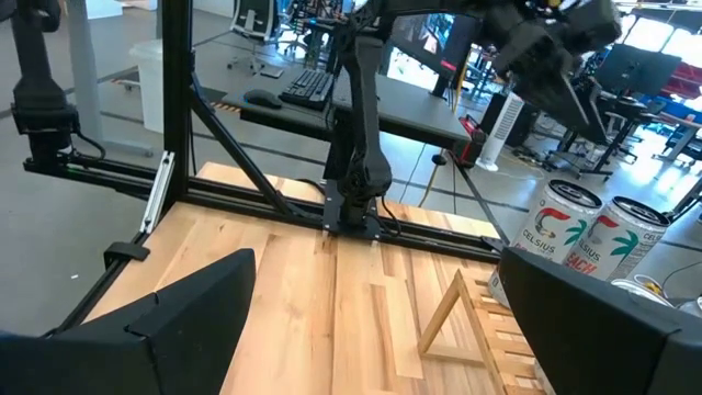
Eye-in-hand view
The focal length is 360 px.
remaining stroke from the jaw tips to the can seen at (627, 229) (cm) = 23.2
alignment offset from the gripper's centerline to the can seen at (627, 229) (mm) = right by 275 and down by 99
